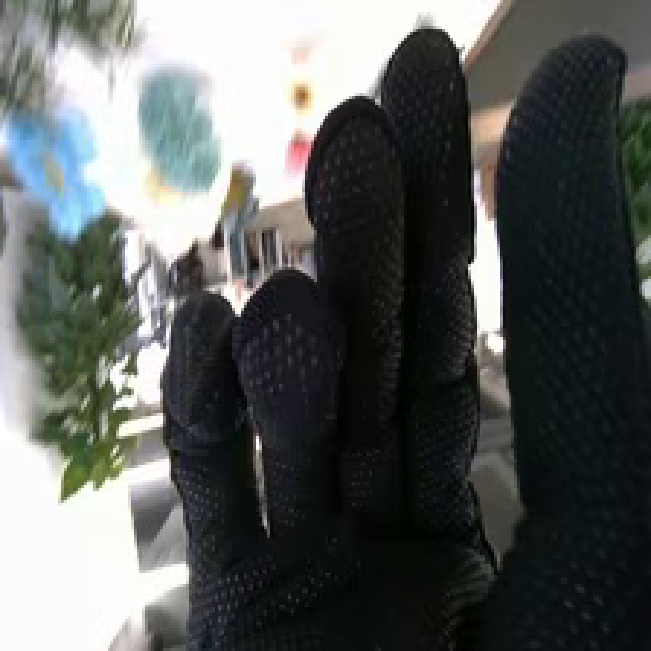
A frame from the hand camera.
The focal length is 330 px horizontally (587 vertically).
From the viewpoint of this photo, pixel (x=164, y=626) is 4.06 m away.
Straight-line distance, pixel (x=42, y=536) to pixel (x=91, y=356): 0.96 m.
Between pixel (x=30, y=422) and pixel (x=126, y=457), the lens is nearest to pixel (x=30, y=422).
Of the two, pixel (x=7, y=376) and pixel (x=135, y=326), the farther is pixel (x=135, y=326).
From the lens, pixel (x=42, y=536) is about 2.81 m away.
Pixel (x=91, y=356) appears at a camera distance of 2.85 m.
